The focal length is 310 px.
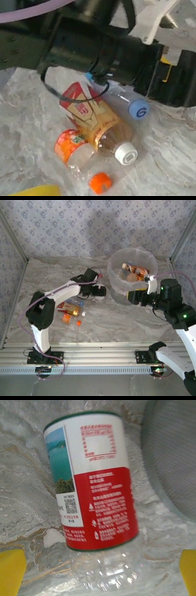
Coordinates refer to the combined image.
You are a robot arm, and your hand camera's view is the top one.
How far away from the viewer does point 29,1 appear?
0.309 m

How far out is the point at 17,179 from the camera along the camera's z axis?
637 millimetres

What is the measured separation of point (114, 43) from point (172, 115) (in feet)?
0.707

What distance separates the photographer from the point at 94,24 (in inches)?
11.83

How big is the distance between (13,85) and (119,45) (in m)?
0.531

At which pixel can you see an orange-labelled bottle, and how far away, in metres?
[67,147], 0.519 metres

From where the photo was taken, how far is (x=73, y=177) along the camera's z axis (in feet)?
1.833

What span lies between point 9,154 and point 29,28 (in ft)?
1.508

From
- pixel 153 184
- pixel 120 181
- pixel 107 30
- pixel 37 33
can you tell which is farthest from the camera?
pixel 120 181

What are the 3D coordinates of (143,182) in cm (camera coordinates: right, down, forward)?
(7.0, 12.7, 47.1)

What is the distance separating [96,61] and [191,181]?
0.228 metres

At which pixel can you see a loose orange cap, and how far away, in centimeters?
[100, 182], 48.5 centimeters

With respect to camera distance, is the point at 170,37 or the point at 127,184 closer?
the point at 127,184

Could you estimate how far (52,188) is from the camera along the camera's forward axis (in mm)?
92

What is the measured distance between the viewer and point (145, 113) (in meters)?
0.501

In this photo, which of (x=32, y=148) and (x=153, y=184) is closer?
(x=153, y=184)

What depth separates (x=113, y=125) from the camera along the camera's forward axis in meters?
0.480

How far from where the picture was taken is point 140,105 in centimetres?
49.0

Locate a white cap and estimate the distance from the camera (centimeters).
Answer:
[126, 154], 46.0 centimeters

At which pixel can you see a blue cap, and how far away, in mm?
[137,111], 489 mm

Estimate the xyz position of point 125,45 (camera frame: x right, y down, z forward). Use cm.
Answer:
(3.0, -5.6, 33.1)
